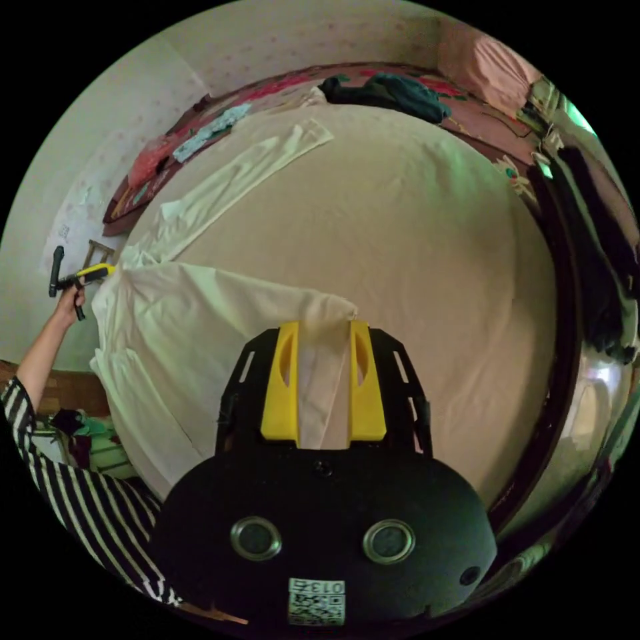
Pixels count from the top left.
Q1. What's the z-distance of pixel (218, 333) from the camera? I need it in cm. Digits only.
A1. 19.0

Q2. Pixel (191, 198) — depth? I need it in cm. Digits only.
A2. 25.1

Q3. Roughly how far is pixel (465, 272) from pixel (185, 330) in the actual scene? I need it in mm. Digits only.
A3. 322

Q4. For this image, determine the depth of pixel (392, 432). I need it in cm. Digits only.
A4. 5.8

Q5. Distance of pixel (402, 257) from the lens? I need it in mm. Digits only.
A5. 159

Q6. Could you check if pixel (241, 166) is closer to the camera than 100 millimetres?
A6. no

